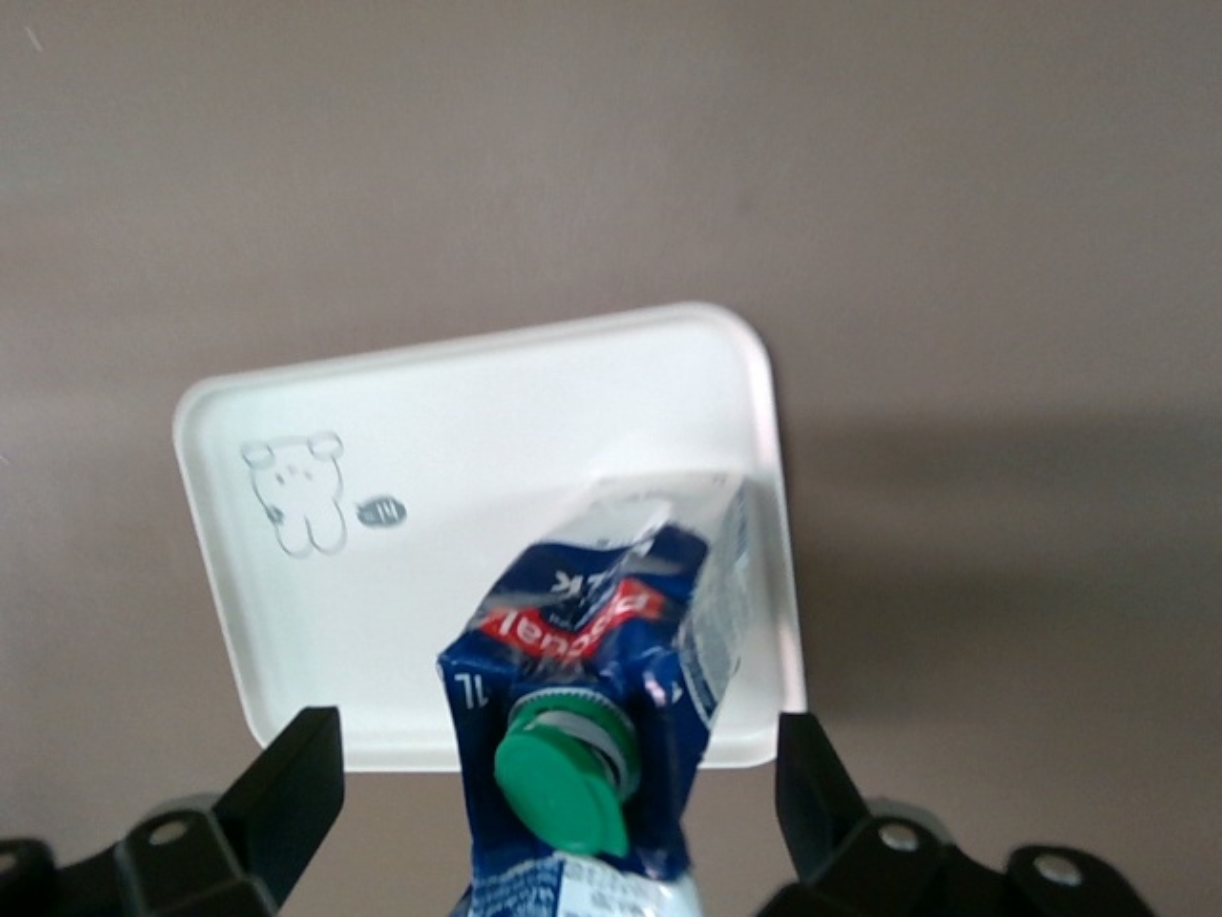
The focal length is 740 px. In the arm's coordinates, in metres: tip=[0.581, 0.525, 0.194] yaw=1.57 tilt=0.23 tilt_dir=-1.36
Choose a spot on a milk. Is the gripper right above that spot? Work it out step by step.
Milk: at (611, 648)
Going straight down, the gripper lands at: (574, 718)
Gap right in the image ≈ 0.005 m
Gap up in the image ≈ 0.009 m
Image right, in the arm's axes = (cos(yaw), sin(yaw)) = (cos(1.57), sin(1.57)) = (0.001, 1.000)
Image up, in the arm's axes = (-sin(yaw), cos(yaw)) = (-1.000, 0.001)
Move = gap right · image right + gap up · image up = 0.005 · (0.001, 1.000) + 0.009 · (-1.000, 0.001) = (-0.009, 0.005) m
Goal = tip + move = (0.581, 0.525) + (-0.009, 0.005) = (0.572, 0.530) m
Length of the move = √((-0.009)² + 0.005²) = 0.010 m
Lined up (within 0.02 m)? 0.010 < 0.02, so yes
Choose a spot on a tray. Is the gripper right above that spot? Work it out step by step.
Tray: at (478, 478)
Going straight down, the gripper lands at: (574, 718)
Gap right in the image ≈ -0.098 m
Gap up in the image ≈ 0.019 m
Image right, in the arm's axes = (cos(yaw), sin(yaw)) = (cos(1.57), sin(1.57)) = (0.001, 1.000)
Image up, in the arm's axes = (-sin(yaw), cos(yaw)) = (-1.000, 0.001)
Move = gap right · image right + gap up · image up = -0.098 · (0.001, 1.000) + 0.019 · (-1.000, 0.001) = (-0.019, -0.098) m
Goal = tip + move = (0.581, 0.525) + (-0.019, -0.098) = (0.562, 0.427) m
Length of the move = √((-0.019)² + (-0.098)²) = 0.100 m
Lined up (within 0.02 m)? 0.100 ≥ 0.02, so no
